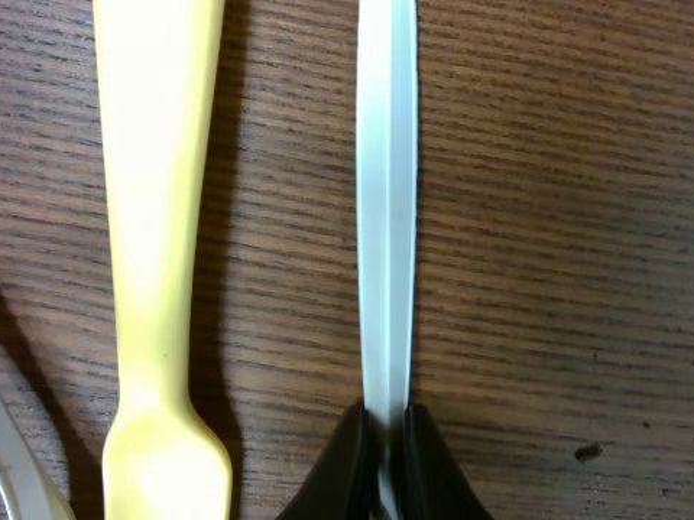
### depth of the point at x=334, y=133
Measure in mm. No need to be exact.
89 millimeters

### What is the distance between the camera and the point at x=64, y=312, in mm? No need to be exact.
99 millimeters

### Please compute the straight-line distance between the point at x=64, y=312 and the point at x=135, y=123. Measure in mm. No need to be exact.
43 millimeters

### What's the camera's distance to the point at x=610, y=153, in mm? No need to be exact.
86 millimeters

